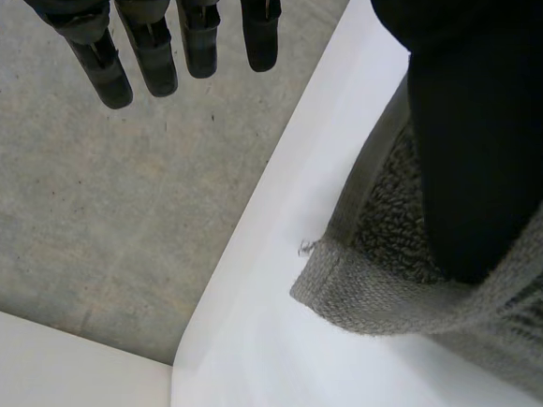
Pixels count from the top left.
Q: Tell me if point column 29, row 329 is nearer to the camera than 230 mm.
A: Nope
Q: What is the depth value of point column 149, row 152? Reply in plain English.
A: Approximately 505 mm.
Q: I want to know how far point column 198, row 216 is from the camera. Reply in plain English.
A: About 535 mm.
Q: Give the depth of point column 251, row 257 relative to the camera. Reply in plain English.
A: Roughly 414 mm from the viewpoint.
Q: Please compare point column 58, row 399 and point column 255, row 109 and say which is nearer to the camera. Reply in plain English.
A: Looks like point column 58, row 399.
Q: If I'm looking through this camera, how far away is point column 338, row 59? Reply in plain English.
A: 449 mm or so.
Q: need distance point column 198, row 216 to point column 58, row 399
Reply in plain English.
A: Roughly 269 mm.
Q: So how far is point column 338, row 59 from point column 251, row 257? Reply in plain English.
A: It's about 262 mm.
